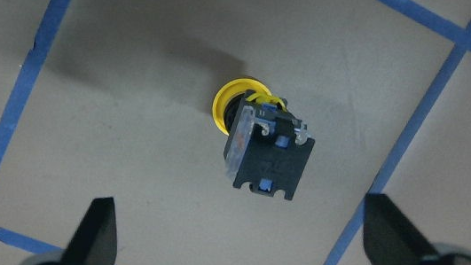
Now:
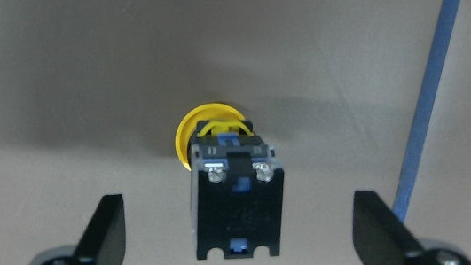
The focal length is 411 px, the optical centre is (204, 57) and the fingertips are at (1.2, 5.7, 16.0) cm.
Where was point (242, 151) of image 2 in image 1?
[287, 119]
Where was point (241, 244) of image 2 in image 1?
[267, 184]
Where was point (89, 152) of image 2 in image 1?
[142, 90]
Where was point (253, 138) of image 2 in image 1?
[288, 113]
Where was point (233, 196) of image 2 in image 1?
[274, 148]
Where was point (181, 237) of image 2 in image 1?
[194, 177]
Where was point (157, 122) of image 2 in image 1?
[202, 83]
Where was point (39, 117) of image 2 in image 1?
[112, 50]
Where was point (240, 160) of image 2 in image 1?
[285, 125]
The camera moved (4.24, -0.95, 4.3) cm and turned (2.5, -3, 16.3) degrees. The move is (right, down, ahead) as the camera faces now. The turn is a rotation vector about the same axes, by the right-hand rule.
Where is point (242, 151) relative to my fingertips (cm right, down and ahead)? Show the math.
Match in image 1: (287, 119)
Lens distortion: small
Corrected for the turn = (287, 119) rotated by (-2.5, 3, -16.3) degrees = (327, 109)
Disparity in x = 327 − 242 = 85 px
Pixels from centre = 327 − 204 = 123 px
Depth = (focal length × move right − pixels from centre × move ahead) ÷ disparity = (411 × 4.24 − 123 × 4.3) ÷ 85 = (1742.64 − 528.9) ÷ 85 = 1213.74 ÷ 85 = 14.3 cm
Right of the camera = (x − centre x) × depth ÷ focal length = (242 − 204) × 14.3 ÷ 411 = 1.3 cm
Down from the camera = (y − centre y) × depth ÷ focal length = (151 − 57) × 14.3 ÷ 411 = 3.3 cm
Offset = (right, down, depth) − fingertips = (1.3, 3.3, 14.3) − (1.2, 5.7, 16.0) = (0.1, -2.4, -1.7) cm
Between the fingers? no
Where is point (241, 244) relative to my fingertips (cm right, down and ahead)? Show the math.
Match in image 1: (267, 184)
Lens distortion: small
Corrected for the turn = (267, 184) rotated by (-2.5, 3, -16.3) degrees = (327, 179)
Disparity in x = 327 − 241 = 86 px
Pixels from centre = 327 − 204 = 123 px
Depth = (focal length × move right − pixels from centre × move ahead) ÷ disparity = (411 × 4.24 − 123 × 4.3) ÷ 86 = (1742.64 − 528.9) ÷ 86 = 1213.74 ÷ 86 = 14.1 cm
Right of the camera = (x − centre x) × depth ÷ focal length = (241 − 204) × 14.1 ÷ 411 = 1.3 cm
Down from the camera = (y − centre y) × depth ÷ focal length = (244 − 57) × 14.1 ÷ 411 = 6.4 cm
Offset = (right, down, depth) − fingertips = (1.3, 6.4, 14.1) − (1.2, 5.7, 16.0) = (0.1, 0.7, -1.9) cm
Between the fingers? yes
